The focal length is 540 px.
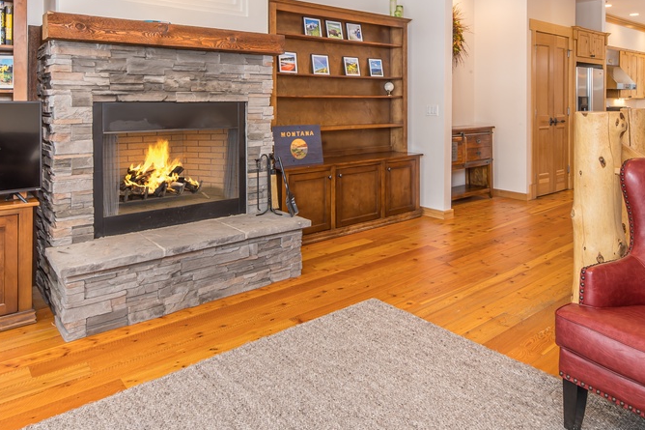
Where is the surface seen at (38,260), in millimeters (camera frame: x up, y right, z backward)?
(-304, -1873, -3759)

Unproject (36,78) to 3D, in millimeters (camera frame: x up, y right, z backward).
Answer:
(862, -1803, -3614)

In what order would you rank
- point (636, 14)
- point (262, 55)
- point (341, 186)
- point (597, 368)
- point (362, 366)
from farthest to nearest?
point (636, 14) > point (341, 186) > point (262, 55) > point (362, 366) > point (597, 368)

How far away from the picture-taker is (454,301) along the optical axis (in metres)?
3.35

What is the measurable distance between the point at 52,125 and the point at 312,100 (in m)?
2.69

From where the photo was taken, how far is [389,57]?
5933 millimetres

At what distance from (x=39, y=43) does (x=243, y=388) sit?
8.71ft

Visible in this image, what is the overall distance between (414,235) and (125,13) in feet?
9.82

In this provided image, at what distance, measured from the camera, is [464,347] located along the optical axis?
2703mm

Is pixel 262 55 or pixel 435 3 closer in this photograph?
pixel 262 55

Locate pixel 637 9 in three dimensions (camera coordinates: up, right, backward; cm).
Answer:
(338, 518, -847)

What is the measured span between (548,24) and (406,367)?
584cm

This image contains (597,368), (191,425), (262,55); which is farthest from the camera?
(262,55)

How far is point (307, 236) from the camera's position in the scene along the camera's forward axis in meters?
4.85

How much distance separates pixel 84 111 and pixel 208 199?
103cm

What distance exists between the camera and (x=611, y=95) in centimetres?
934

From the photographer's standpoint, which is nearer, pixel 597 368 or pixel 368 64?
pixel 597 368

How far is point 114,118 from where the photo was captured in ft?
11.3

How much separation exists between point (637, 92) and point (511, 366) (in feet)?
31.0

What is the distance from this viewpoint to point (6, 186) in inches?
125

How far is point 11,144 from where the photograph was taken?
3.17m

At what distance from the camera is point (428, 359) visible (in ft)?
8.49

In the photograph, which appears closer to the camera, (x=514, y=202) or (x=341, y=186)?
(x=341, y=186)
